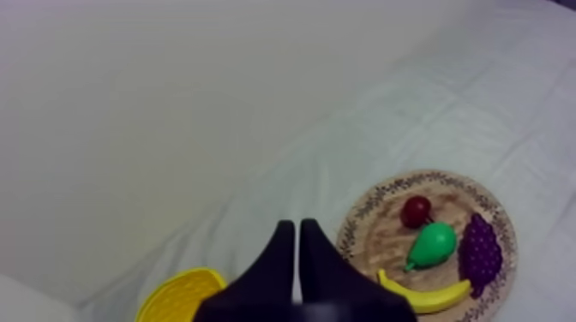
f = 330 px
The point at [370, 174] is 0.0 centimetres above the tabletop.
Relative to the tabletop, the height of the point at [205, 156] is 11.9 centimetres.
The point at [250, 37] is 28.0 centimetres above the tabletop.
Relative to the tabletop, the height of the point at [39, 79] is 44.7 centimetres.
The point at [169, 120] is 23.4 centimetres above the tabletop.
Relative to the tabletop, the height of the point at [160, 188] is 12.5 centimetres.
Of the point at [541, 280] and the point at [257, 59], the point at [541, 280] is lower.
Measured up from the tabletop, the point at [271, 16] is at 29.4 centimetres.
